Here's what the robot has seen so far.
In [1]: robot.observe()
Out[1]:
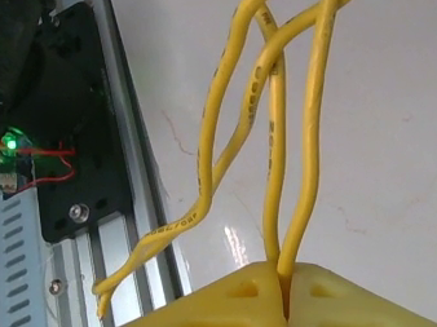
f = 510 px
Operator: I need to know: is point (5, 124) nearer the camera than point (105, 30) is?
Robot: yep
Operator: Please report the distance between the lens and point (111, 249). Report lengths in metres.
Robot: 0.361 metres
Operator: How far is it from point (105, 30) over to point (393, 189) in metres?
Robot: 0.274 metres
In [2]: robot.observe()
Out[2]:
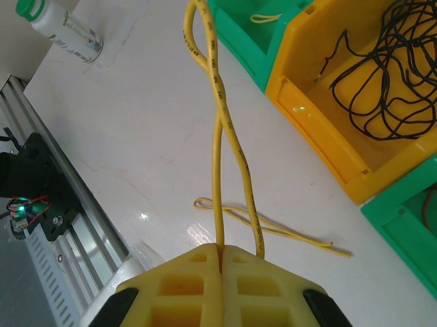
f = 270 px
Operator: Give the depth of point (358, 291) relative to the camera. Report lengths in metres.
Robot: 0.197 metres
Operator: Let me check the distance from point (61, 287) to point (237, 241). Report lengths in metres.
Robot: 0.260 metres
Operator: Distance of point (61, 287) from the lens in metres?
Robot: 0.348 metres
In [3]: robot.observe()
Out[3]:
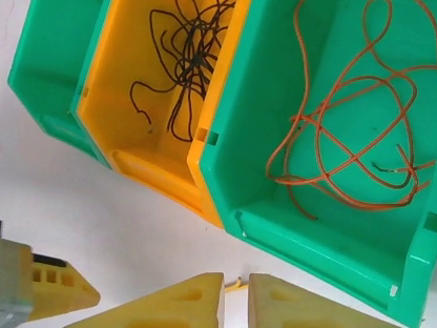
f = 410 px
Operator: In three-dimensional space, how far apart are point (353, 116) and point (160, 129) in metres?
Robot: 0.159 metres
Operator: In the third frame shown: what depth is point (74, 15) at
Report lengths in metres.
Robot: 0.386 metres
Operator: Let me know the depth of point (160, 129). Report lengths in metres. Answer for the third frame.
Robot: 0.343 metres
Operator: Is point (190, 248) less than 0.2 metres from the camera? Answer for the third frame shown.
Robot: nope
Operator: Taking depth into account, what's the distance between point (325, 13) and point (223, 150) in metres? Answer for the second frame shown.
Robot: 0.149 metres
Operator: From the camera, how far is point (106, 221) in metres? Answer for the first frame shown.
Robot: 0.366 metres
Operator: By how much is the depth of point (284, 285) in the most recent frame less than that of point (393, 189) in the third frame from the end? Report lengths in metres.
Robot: 0.200 metres
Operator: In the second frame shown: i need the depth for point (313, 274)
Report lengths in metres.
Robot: 0.214 metres
